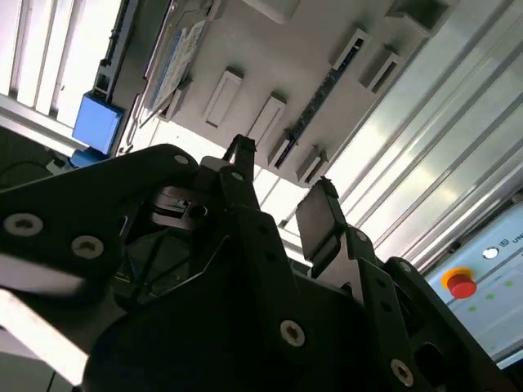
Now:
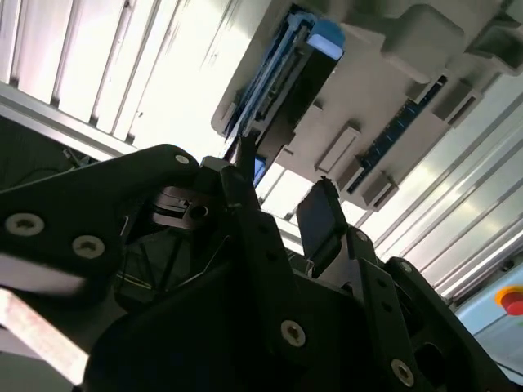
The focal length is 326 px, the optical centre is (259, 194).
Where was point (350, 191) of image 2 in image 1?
[277, 165]
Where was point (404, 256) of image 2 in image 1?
hidden
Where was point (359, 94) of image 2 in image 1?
[280, 62]
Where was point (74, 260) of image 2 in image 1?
on the gripper
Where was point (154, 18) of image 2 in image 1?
out of view
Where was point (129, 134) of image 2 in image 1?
[52, 107]
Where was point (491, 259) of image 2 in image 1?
[440, 241]
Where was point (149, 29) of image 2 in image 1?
out of view
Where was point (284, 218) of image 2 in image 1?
hidden
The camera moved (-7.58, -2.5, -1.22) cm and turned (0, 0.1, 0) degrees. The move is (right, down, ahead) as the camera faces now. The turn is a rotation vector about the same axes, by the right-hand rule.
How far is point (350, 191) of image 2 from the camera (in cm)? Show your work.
In image 1: (277, 165)
Lens distortion: small
Without the rotation = (277, 165) rotated by (0, -0.1, 0) degrees = (276, 165)
Parallax in x = 276 - 350 = -74 px
Pixels from centre = 276 - 259 = 17 px
Depth = (focal length * move right - pixels from centre * move ahead) / parallax = (326 * (-7.58) - 17 * (-1.22)) / (-74) = (-2471.08 - (-20.74)) / (-74) = -2450.34 / (-74) = 33.1 cm
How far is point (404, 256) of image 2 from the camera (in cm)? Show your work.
In image 1: hidden, so can't triangulate
Estimated depth ≈ 41.9 cm
